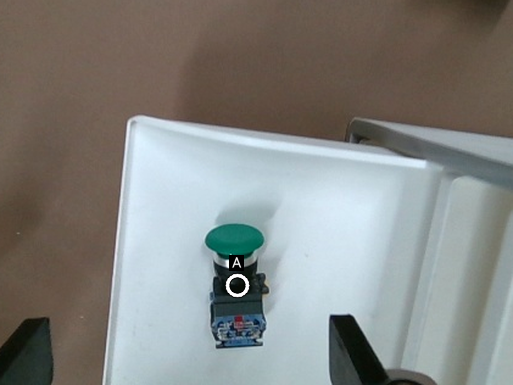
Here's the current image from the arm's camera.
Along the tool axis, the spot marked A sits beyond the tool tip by 139mm.
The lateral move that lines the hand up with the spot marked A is 23mm to the right.
